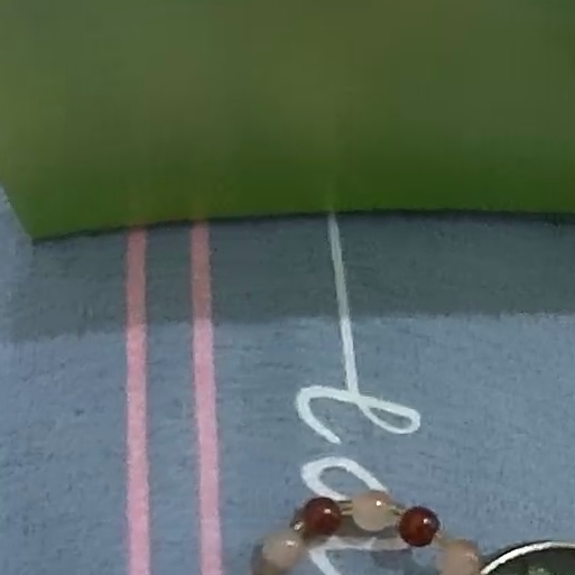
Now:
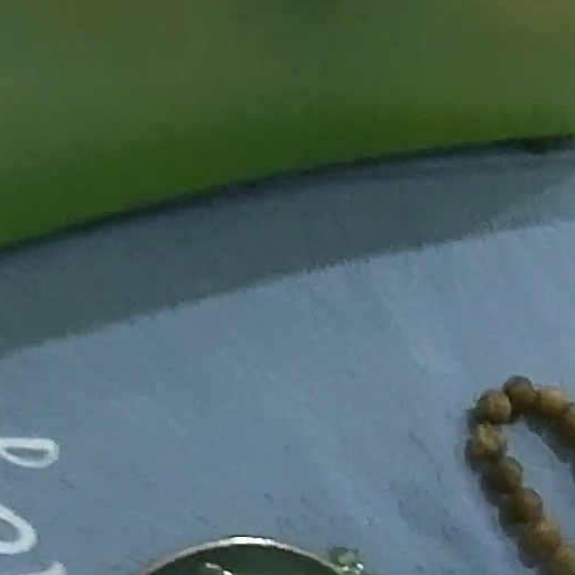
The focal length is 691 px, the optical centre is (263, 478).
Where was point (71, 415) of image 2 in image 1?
[434, 391]
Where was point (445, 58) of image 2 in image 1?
out of view
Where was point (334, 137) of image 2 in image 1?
out of view
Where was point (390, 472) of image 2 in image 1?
out of view
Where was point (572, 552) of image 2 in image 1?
out of view
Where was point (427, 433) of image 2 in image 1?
out of view
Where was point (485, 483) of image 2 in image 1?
out of view
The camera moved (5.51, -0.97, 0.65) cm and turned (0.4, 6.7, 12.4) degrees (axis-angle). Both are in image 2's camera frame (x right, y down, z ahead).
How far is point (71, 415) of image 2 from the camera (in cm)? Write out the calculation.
In image 1: (434, 391)
Lens distortion: too large to triangulate
Depth ≈ 13.9 cm
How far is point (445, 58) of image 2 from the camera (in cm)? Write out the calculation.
In image 1: out of view, so can't triangulate
Depth ≈ 12.7 cm
